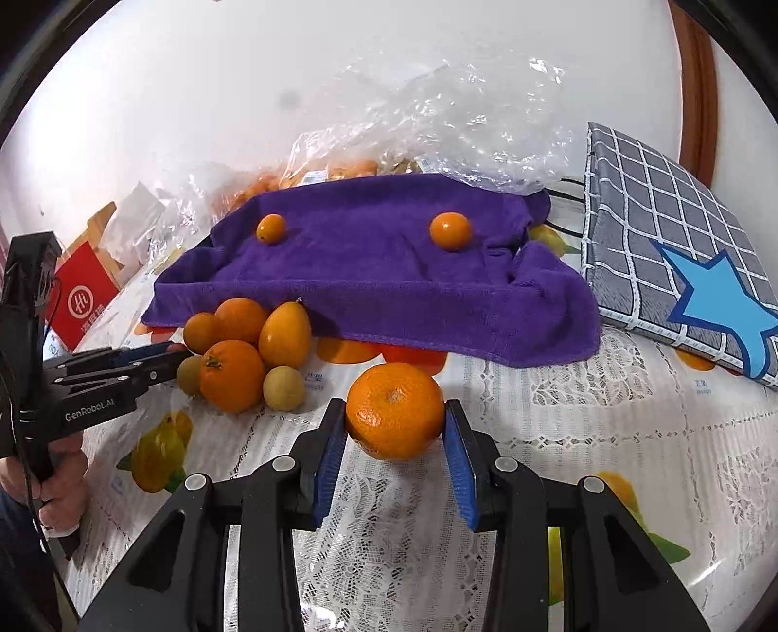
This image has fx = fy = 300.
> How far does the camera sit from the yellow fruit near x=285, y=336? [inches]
6.3
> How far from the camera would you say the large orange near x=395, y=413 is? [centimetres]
10.3
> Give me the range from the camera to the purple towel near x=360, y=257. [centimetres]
24.5
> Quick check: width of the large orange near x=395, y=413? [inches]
1.4
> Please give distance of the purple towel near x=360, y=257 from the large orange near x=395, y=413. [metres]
0.171
